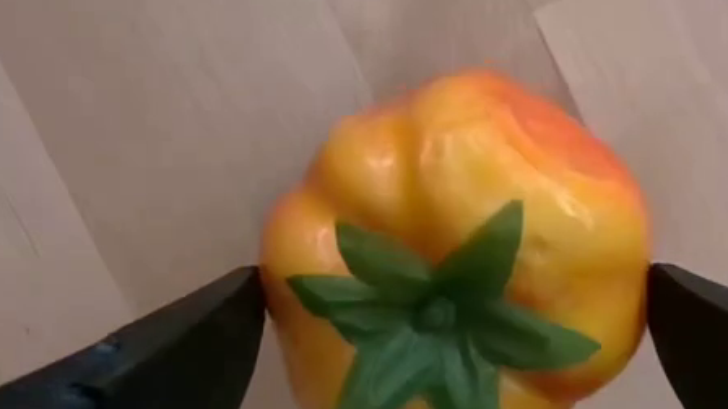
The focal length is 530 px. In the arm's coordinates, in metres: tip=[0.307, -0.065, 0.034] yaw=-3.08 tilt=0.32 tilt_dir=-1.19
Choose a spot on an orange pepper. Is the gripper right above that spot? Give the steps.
Orange pepper: pixel (459, 265)
Spot straight below the gripper: (456, 291)
Error right in the image ≈ 0.001 m
Error up in the image ≈ 0.009 m
Image right, in the arm's axes = (cos(yaw), sin(yaw)) = (cos(-3.08), sin(-3.08)) = (-0.998, -0.062)
Image up, in the arm's axes = (-sin(yaw), cos(yaw)) = (0.062, -0.998)
Move = error right × image right + error up × image up = 0.001 × (-0.998, -0.062) + 0.009 × (0.062, -0.998) = (0.000, -0.009) m
Goal = tip + move = (0.307, -0.065) + (0.000, -0.009) = (0.307, -0.074) m
Distance to move = √(0.000² + (-0.009)²) = 0.009 m
Lined up (within 0.02 m)? 0.009 < 0.02, so yes
